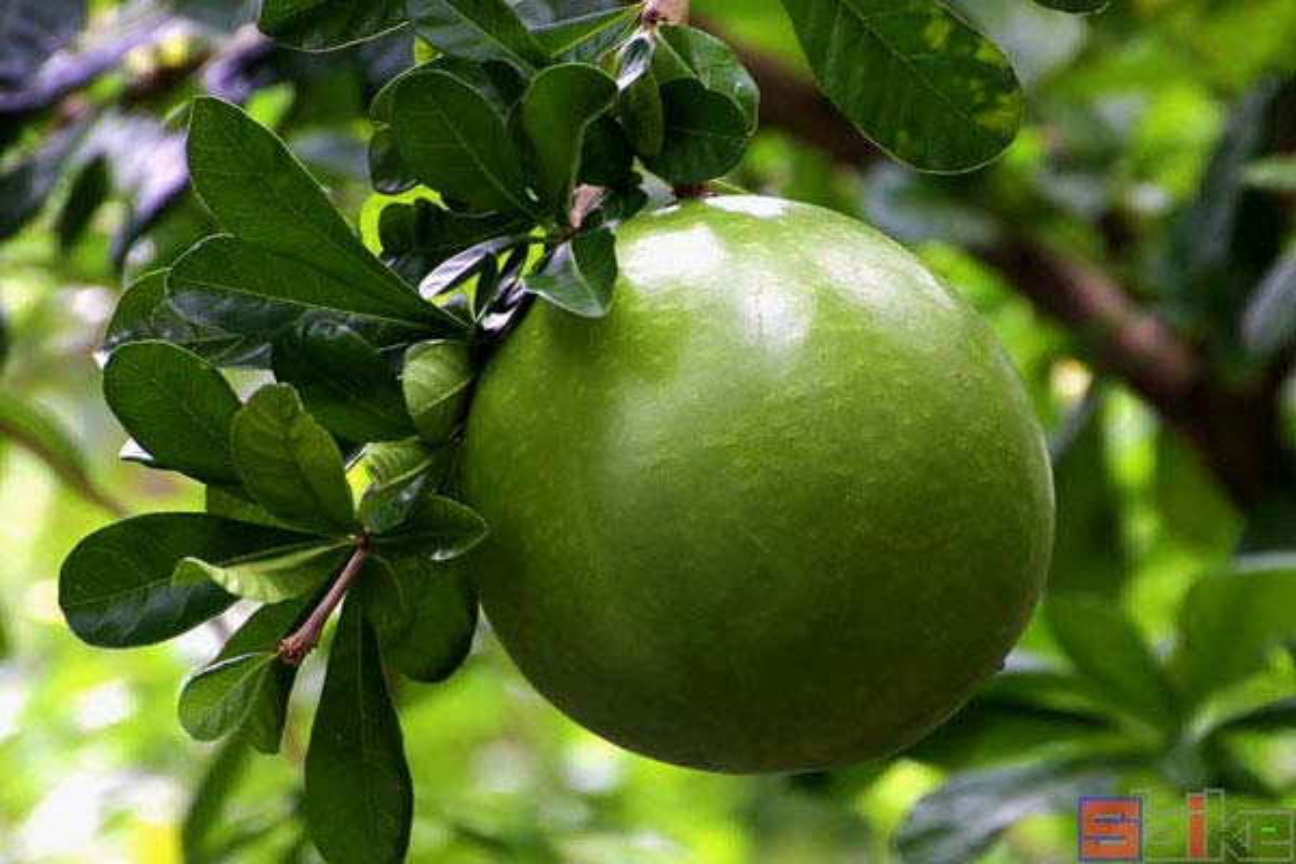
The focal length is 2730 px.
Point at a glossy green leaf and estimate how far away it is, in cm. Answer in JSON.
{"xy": [286, 297], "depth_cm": 74.1}
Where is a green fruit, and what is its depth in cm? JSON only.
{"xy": [757, 495], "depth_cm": 67.8}
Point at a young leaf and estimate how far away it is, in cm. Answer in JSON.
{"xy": [286, 208], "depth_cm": 73.4}
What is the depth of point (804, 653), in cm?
68.6
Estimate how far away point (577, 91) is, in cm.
71.3
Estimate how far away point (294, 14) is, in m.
0.75
